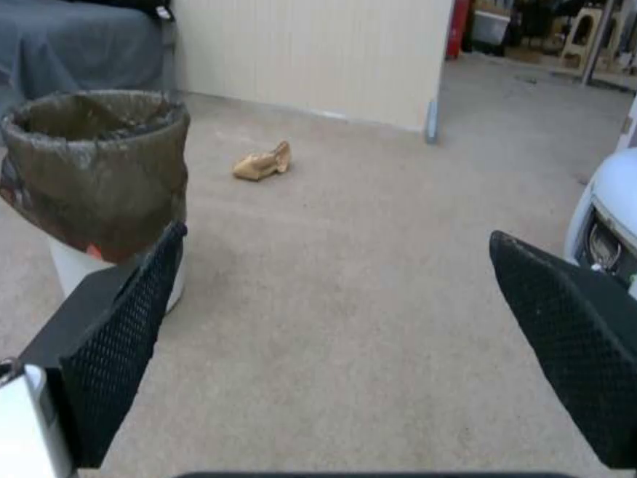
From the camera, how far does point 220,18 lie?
5.257ft

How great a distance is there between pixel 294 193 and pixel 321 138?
17.19 inches

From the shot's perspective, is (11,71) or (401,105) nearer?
(11,71)

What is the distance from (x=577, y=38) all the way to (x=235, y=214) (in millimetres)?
4801

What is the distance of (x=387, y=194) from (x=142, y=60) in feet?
3.385

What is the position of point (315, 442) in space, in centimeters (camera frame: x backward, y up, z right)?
(-48.0, -20.7, -0.4)

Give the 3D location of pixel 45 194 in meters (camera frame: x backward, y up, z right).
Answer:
(-0.477, 0.045, -0.370)

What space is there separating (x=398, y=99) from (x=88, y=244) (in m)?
1.376

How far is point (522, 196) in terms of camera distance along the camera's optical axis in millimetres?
1182

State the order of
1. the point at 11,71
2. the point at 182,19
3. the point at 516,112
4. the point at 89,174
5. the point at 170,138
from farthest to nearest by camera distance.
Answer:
the point at 516,112
the point at 182,19
the point at 11,71
the point at 170,138
the point at 89,174

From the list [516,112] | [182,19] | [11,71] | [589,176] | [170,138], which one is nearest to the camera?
[170,138]

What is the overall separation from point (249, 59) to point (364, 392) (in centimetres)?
140.7

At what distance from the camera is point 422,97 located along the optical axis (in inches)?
62.24

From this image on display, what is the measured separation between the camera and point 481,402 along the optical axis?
551 millimetres

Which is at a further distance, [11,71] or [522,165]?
[522,165]

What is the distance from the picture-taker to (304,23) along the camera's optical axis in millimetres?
1557

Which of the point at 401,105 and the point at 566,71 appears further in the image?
the point at 566,71

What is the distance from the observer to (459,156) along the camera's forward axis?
1405mm

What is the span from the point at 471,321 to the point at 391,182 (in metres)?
0.537

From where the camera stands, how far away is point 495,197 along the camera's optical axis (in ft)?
3.779

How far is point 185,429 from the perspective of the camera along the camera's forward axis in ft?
1.562

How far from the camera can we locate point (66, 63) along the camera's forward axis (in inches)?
41.17

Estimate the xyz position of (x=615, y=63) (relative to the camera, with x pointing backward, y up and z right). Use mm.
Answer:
(-4176, 1515, 3421)
